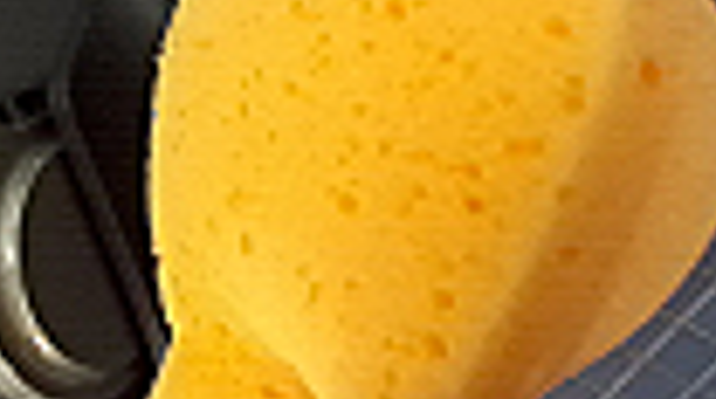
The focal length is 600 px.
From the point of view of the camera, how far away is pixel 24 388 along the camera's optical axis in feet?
0.733

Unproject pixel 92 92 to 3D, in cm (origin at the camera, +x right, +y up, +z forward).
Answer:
(-11.2, 4.5, 24.1)

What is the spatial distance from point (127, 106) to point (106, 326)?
3.77 inches

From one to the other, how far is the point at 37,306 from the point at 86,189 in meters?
0.050

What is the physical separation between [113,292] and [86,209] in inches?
1.53

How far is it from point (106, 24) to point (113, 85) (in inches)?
1.07

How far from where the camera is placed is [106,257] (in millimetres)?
253

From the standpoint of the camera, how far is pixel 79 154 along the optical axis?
23.8 cm

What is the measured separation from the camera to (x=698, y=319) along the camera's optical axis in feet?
1.912

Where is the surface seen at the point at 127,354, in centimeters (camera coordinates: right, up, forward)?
(-10.3, -6.9, 26.1)

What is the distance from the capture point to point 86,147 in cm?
23.9

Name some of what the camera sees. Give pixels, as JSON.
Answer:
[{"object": "orange sponge", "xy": [450, 161]}]

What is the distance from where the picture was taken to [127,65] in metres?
0.249

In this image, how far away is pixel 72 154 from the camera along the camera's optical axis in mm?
237

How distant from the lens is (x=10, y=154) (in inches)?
8.70
